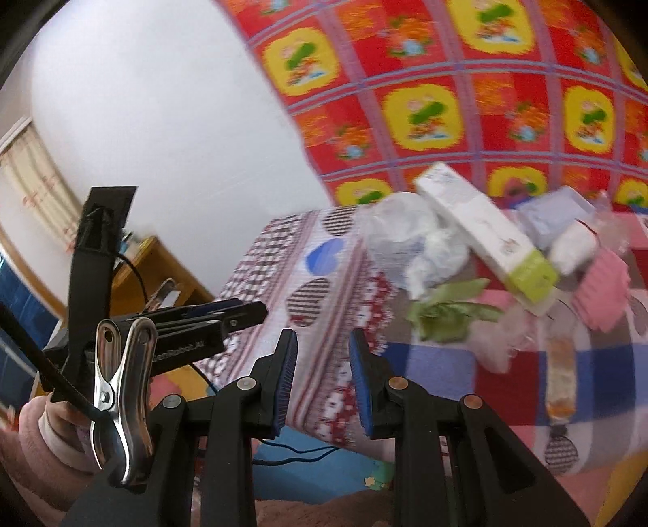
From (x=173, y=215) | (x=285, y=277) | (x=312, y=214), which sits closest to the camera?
(x=285, y=277)

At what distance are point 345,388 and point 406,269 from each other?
0.16 metres

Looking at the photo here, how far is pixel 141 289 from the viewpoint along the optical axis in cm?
124.2

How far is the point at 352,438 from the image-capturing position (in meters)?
0.21

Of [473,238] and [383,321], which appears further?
[383,321]

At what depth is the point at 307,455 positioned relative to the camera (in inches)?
33.38

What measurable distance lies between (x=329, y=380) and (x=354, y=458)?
804 mm

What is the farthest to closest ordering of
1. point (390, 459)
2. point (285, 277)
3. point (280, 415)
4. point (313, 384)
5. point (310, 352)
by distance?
point (285, 277)
point (310, 352)
point (313, 384)
point (390, 459)
point (280, 415)

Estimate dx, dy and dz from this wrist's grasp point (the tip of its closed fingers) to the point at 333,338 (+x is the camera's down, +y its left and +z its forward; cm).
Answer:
(4.6, -0.9, 17.6)

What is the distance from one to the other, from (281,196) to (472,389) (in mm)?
513

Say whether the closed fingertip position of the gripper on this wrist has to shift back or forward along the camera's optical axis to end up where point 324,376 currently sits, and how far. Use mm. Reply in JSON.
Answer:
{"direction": "forward", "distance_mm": 145}

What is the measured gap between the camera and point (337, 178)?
0.44m

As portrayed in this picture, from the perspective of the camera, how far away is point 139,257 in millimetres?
986

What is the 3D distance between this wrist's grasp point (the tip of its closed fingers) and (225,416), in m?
0.07

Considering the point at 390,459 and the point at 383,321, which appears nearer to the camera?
the point at 390,459

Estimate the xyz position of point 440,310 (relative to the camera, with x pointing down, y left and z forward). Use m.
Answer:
(0.042, -0.127, 0.253)

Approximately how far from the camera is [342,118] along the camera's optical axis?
0.34m

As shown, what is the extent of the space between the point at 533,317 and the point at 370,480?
883mm

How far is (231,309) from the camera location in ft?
0.61

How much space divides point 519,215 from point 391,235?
214 millimetres

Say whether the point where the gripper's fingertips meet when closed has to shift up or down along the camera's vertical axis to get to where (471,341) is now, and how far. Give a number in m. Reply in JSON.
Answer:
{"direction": "down", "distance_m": 0.034}

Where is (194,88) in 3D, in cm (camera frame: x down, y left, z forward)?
(-38.2, 27.2, 36.2)

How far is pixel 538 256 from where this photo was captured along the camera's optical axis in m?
0.20

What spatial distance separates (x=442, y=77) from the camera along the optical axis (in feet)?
0.76

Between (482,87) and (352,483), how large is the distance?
3.858ft

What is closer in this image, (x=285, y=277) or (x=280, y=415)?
(x=280, y=415)

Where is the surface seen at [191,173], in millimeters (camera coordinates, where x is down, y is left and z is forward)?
(-273, 367, 583)
